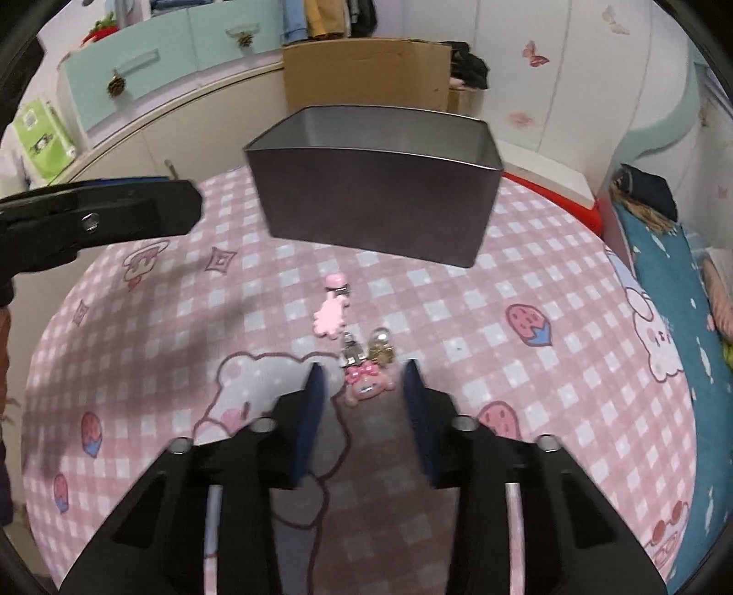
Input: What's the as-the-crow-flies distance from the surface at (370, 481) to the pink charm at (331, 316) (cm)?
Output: 8.1 cm
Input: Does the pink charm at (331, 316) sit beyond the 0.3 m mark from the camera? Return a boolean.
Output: false
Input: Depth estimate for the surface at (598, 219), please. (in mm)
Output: 813 mm
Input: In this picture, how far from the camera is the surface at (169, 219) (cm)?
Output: 7.1 cm
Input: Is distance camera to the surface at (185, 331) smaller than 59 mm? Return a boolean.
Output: false
